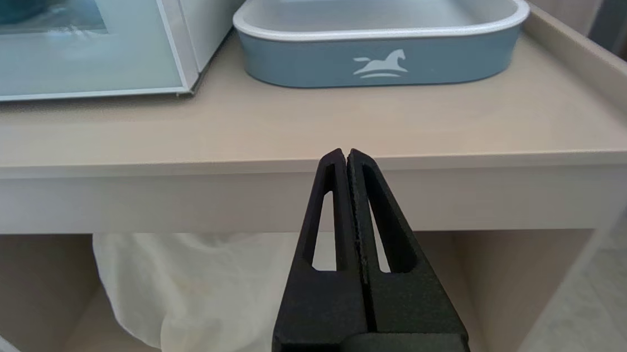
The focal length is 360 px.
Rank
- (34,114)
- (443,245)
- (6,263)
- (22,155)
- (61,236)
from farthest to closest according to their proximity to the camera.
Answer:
(443,245) > (61,236) > (6,263) > (34,114) > (22,155)

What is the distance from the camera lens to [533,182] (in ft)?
1.03

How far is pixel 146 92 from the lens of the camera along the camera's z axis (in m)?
0.38

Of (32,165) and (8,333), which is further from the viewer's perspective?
(8,333)

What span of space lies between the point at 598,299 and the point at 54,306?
141.6cm

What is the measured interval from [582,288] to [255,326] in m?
1.05

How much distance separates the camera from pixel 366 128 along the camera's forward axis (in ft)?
1.10

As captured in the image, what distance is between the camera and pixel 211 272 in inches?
22.83

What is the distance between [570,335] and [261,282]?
3.181ft

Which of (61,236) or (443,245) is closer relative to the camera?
(61,236)

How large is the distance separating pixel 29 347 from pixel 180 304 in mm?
281

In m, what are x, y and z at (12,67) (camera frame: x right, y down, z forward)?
(-0.311, -0.113, 0.375)

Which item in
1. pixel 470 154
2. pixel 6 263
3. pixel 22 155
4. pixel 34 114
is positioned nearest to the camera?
pixel 470 154

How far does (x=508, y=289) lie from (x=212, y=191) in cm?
49.0

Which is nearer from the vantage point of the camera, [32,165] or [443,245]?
[32,165]

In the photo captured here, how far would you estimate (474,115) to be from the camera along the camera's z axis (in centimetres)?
34.0

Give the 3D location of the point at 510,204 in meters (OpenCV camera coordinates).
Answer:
(0.186, 0.027, 0.336)

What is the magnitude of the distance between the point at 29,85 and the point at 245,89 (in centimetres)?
22.6

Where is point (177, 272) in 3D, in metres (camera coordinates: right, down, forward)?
(-0.221, 0.158, 0.587)

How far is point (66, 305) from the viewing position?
71.4 cm

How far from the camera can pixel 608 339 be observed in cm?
99.4

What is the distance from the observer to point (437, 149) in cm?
30.4

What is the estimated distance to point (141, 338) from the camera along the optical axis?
0.67 metres
